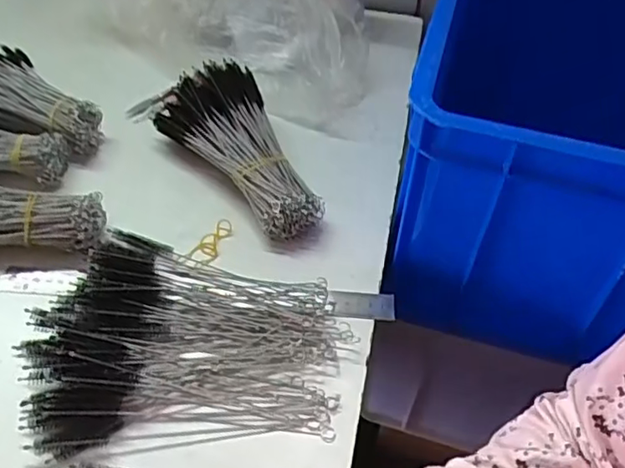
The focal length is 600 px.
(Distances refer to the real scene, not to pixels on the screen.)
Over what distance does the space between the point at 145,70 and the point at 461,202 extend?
46.0 centimetres

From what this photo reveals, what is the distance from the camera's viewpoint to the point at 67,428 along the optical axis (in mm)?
413

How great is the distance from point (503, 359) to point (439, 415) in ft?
0.543

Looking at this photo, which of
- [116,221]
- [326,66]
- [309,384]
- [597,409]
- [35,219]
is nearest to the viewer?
[597,409]

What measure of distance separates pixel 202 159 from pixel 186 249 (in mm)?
105

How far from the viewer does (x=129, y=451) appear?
0.414 metres

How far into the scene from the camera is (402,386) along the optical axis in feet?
2.358

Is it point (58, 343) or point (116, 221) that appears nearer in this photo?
point (58, 343)

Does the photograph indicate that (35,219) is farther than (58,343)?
Yes

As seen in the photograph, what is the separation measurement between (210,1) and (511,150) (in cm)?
43.8

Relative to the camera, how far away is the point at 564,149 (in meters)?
0.409

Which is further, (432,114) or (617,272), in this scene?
(617,272)

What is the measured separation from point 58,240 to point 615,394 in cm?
43.1

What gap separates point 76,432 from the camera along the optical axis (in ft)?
1.351

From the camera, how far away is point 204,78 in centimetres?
60.7

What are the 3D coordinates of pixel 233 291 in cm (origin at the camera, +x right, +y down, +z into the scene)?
(-6.4, 4.7, 49.5)

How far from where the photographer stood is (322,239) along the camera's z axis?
0.563 m

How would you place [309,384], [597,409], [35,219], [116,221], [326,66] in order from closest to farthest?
[597,409], [309,384], [35,219], [116,221], [326,66]

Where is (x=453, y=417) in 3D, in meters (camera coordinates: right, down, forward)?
(0.168, 0.219, 0.717)

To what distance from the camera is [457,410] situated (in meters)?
0.703

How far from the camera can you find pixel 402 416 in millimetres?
766

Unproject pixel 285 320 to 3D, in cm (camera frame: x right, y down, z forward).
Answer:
(-2.1, 6.9, 48.1)

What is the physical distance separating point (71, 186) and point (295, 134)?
23.9cm
